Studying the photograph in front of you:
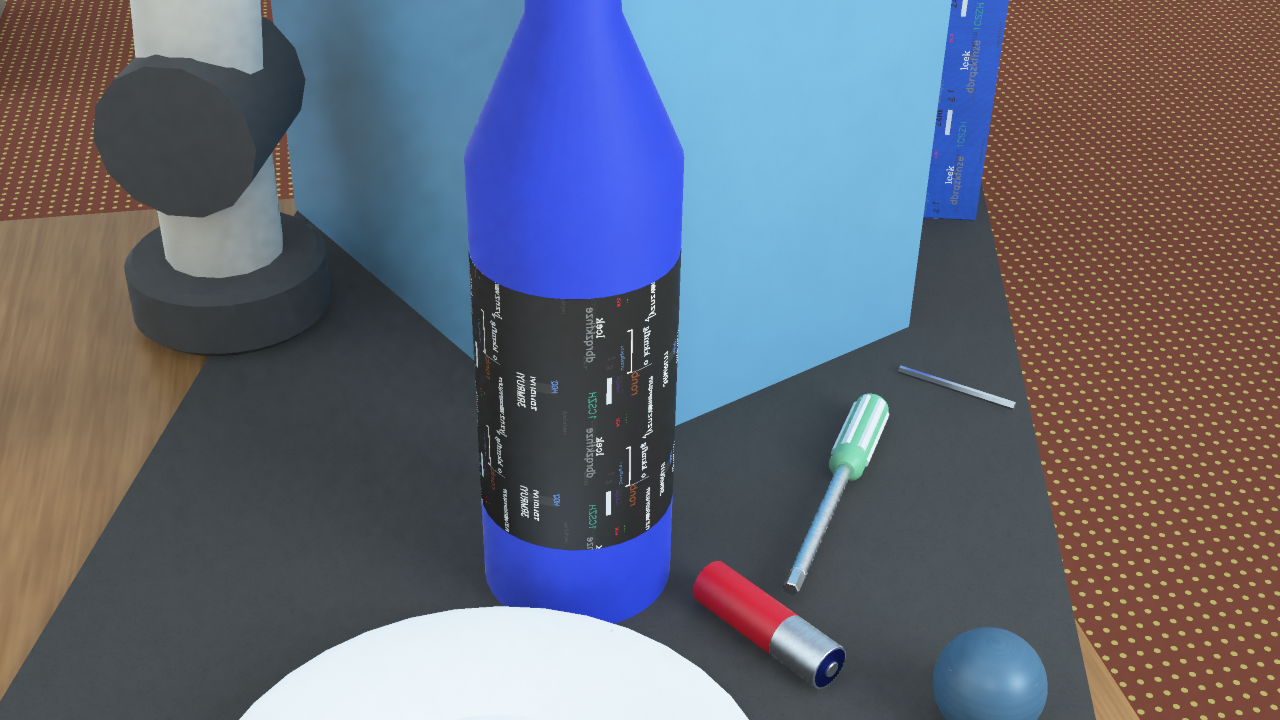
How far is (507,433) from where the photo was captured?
0.559 metres

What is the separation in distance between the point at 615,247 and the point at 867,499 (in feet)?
0.713

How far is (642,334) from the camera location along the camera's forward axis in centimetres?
53.6

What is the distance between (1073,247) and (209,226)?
2036 millimetres

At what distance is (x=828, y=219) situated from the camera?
71.5 centimetres

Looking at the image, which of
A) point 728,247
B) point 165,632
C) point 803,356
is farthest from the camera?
point 803,356

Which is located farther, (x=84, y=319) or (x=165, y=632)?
(x=84, y=319)

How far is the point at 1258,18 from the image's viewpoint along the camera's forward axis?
136.52 inches

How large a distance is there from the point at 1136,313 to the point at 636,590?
1.938m

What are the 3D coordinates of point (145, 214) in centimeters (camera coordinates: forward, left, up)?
(88.8, 28.6, 8.4)

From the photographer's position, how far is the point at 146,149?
2.312 ft

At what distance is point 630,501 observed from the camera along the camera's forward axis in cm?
57.3

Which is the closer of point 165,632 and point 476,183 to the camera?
point 476,183

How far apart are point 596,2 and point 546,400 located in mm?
140

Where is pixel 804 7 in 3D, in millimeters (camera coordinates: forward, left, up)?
(643, -69, 148)

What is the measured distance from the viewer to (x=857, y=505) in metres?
0.668

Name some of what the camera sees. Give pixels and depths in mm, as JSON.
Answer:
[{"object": "ball", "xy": [989, 677], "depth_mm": 531}, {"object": "battery", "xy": [769, 624], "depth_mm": 580}]

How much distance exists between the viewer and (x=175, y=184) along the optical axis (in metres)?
0.713
